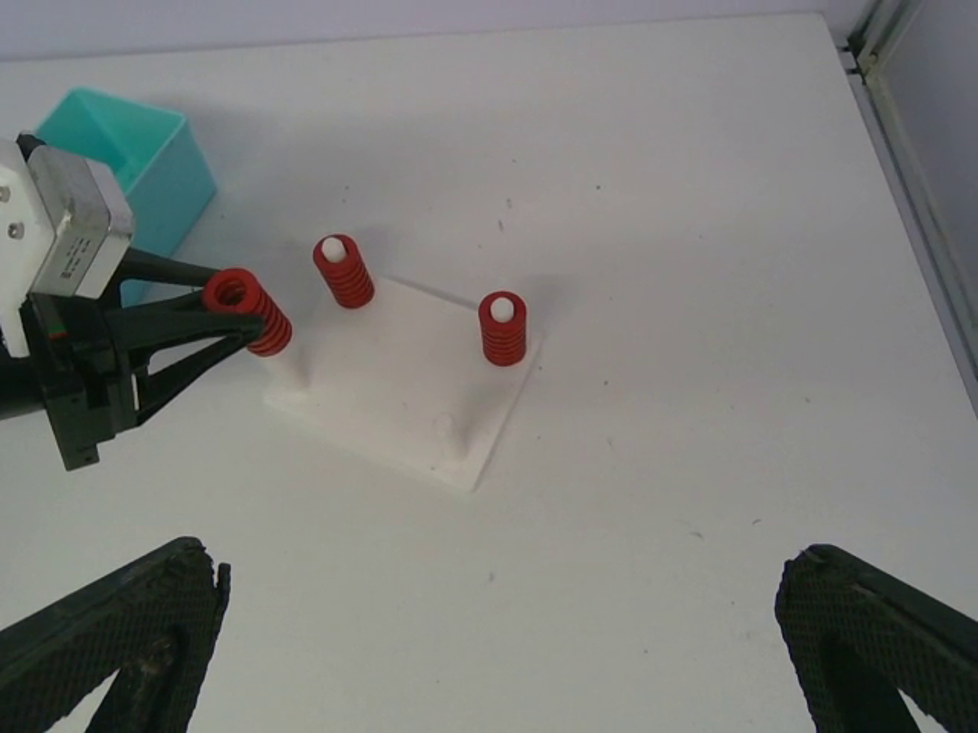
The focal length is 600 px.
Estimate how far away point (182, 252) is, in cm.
48.2
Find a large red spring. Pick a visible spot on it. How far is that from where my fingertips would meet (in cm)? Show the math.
Where the fingertips would meet: pixel (494, 574), depth ≈ 9.6 cm
Large red spring: pixel (500, 309), depth ≈ 36.9 cm
Forward = object depth − fingertip depth = 36.9 − 9.6 = 27.3 cm
Right of the fingertips ≈ 0.5 cm
Down from the fingertips ≈ -7.0 cm
Distance = √(forward² + right² + down²) = √(27.3² + 0.5² + (-7.0)²) = 28.2 cm
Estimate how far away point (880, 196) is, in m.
0.481
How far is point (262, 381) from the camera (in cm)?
43.1
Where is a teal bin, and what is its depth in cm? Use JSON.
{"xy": [138, 129], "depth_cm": 47.6}
